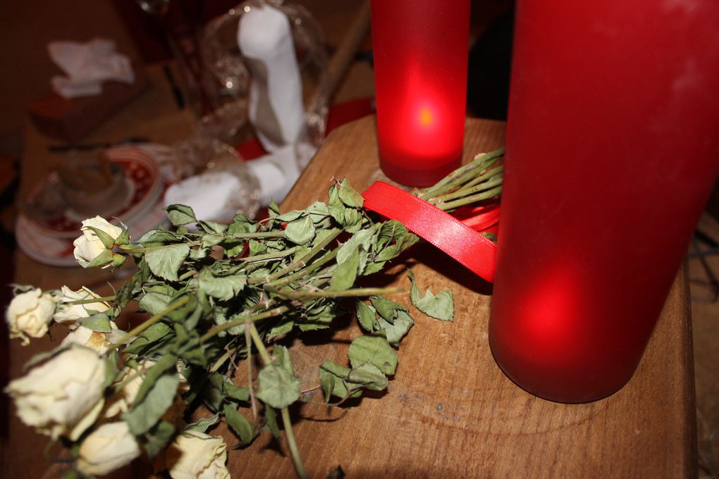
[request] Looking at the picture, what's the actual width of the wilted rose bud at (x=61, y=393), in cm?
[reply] 4.6 centimeters
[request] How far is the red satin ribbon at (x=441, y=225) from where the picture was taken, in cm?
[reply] 42.6 centimeters
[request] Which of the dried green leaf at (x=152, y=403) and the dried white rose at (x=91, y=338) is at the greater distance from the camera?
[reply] the dried white rose
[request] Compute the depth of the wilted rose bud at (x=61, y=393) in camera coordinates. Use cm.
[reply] 28.4 centimeters
